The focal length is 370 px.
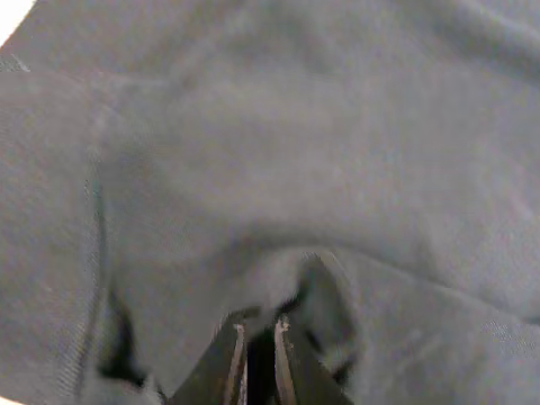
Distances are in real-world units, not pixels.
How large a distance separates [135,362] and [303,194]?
0.084 meters

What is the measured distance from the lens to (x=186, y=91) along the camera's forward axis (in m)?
0.138

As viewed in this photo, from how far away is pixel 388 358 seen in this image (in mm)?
140

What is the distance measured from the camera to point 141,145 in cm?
13.1

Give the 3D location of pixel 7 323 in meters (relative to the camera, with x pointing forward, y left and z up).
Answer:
(0.113, 0.083, -0.038)

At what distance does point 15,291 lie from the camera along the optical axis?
0.115 m

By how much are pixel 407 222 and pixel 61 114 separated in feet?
0.448

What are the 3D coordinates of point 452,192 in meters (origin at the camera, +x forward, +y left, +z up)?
(0.159, -0.079, 0.004)

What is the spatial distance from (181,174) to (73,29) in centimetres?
6.6

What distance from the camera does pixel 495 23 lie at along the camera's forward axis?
0.167 metres

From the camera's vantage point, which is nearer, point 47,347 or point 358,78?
point 47,347

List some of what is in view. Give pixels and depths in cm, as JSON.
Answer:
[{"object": "black fabric", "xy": [241, 203], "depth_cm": 13.6}]

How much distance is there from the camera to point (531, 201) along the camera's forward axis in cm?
16.7

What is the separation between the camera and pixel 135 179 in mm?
130

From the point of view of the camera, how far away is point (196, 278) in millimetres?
130

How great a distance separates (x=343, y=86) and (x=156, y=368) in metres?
0.131

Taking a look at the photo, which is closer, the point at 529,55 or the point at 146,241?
the point at 146,241
